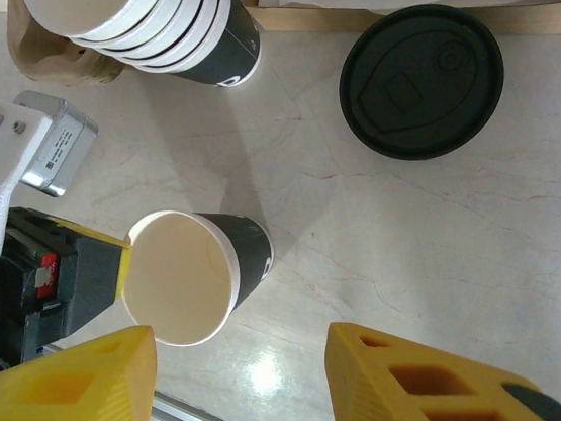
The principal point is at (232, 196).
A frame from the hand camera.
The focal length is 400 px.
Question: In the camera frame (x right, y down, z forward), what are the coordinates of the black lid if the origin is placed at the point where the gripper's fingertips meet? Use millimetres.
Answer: (105, -96, 130)

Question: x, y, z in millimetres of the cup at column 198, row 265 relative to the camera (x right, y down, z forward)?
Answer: (-23, 46, 266)

